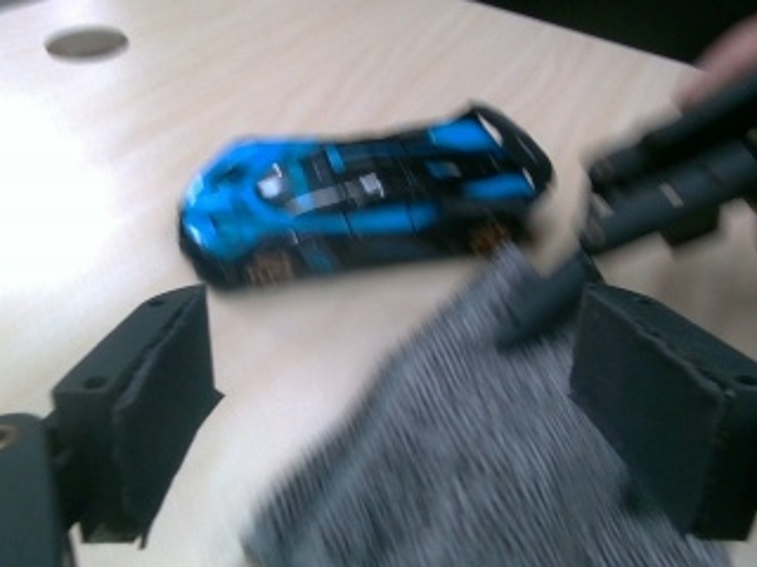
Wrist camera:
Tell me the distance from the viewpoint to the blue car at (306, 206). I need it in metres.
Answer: Looks like 0.197 metres.
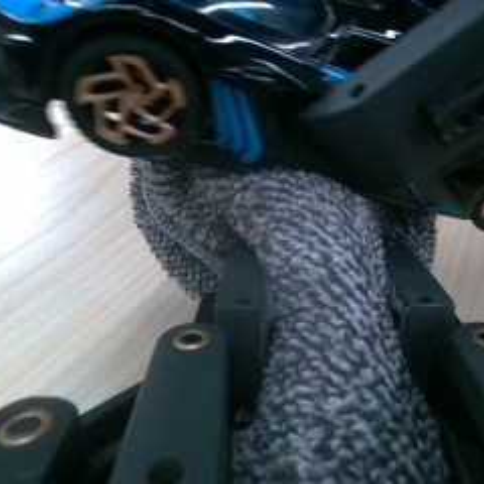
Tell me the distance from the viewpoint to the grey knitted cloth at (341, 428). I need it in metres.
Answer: Looks like 0.055 metres.
